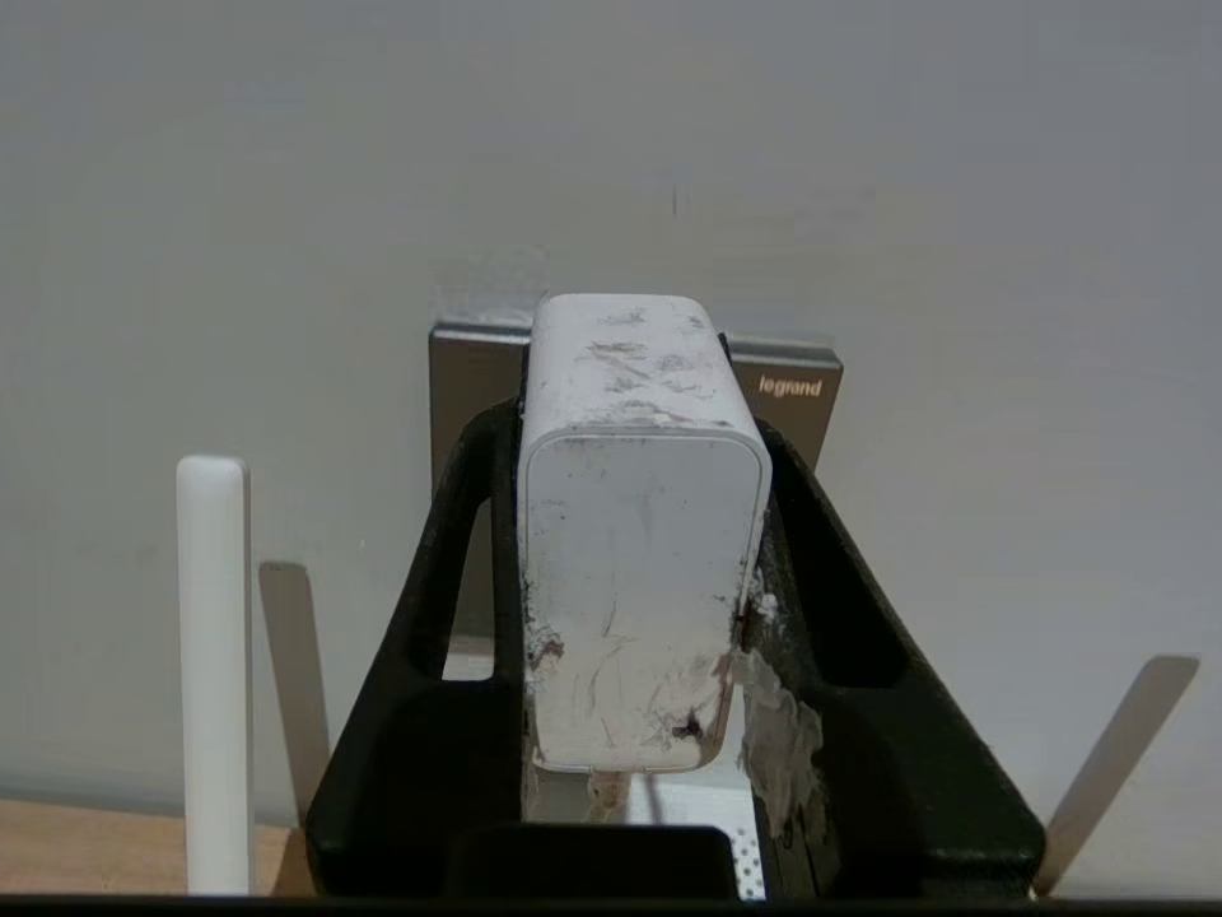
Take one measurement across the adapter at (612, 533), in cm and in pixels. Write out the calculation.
Actual size ~ 3.0 cm
Endpoints: (517, 532), (761, 537)
Size in the image = sqrt((761 - 517)**2 + (537 - 532)**2) = 244 px
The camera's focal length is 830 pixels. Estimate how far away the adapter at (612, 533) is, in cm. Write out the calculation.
Depth = focal length * actual size / size in the image = 830 * 3.0 / 244 = 10.2 cm
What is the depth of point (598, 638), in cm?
11.0
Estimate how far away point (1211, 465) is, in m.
0.212
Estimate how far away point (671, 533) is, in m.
0.102
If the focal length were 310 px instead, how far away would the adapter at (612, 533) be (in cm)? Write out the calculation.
Depth = focal length * actual size / size in the image = 310 * 3.0 / 244 = 3.8 cm
